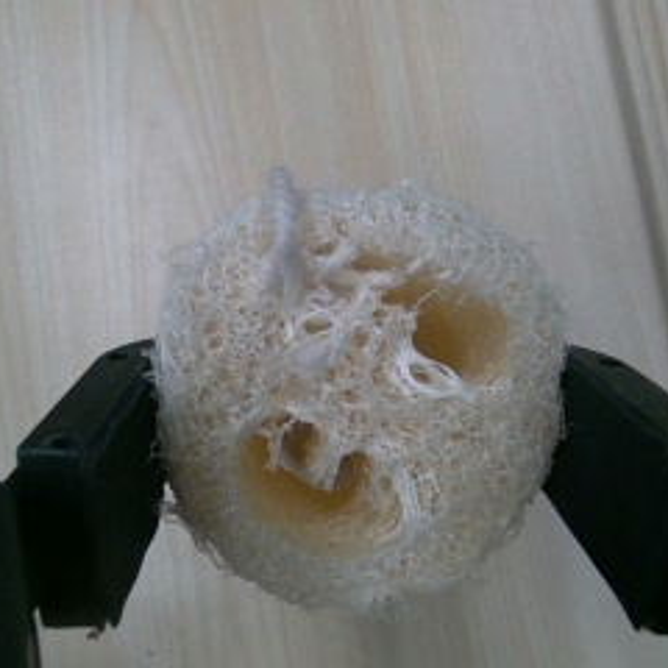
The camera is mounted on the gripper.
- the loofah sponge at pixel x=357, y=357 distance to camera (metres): 0.069
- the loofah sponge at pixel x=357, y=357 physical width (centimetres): 4.9
